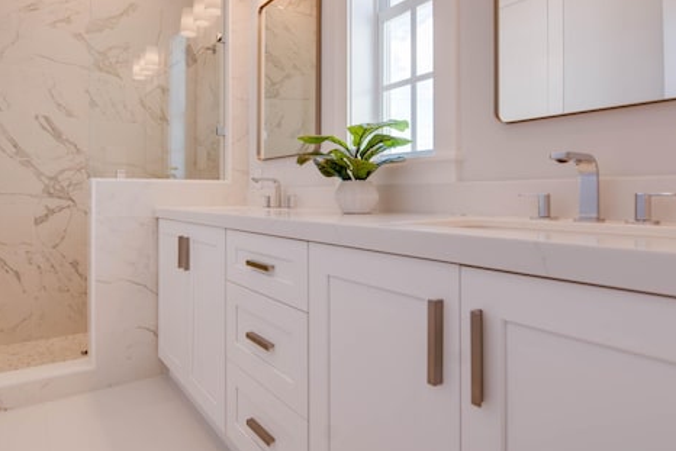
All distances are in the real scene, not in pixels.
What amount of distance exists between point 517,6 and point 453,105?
308 millimetres

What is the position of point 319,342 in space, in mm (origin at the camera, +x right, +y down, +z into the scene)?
(-43, 264, 1023)

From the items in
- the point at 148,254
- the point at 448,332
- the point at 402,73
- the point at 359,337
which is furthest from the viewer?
the point at 148,254

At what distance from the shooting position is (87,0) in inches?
112

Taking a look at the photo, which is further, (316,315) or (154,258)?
(154,258)

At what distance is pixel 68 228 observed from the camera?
2847 millimetres

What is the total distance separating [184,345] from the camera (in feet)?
5.95

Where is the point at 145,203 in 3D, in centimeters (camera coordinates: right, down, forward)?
(-94, -11, 214)

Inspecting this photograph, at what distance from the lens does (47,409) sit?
1873 mm

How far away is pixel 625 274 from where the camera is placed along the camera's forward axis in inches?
20.6

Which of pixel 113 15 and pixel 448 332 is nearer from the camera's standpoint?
pixel 448 332

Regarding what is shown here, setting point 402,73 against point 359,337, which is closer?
point 359,337

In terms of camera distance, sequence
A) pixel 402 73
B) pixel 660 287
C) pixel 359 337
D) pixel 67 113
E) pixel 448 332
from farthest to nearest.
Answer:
pixel 67 113, pixel 402 73, pixel 359 337, pixel 448 332, pixel 660 287

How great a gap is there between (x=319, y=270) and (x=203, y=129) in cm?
174

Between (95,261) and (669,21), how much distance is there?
87.6 inches

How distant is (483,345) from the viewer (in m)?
0.69

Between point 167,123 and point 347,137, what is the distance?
44.0 inches

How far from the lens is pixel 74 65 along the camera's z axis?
2806 mm

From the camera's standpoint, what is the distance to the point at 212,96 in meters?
2.48

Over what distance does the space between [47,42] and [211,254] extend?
223 centimetres

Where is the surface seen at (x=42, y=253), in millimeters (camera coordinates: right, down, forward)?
(-1882, 172, 2771)

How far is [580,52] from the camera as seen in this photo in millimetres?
1087

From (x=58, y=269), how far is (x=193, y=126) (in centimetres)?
135
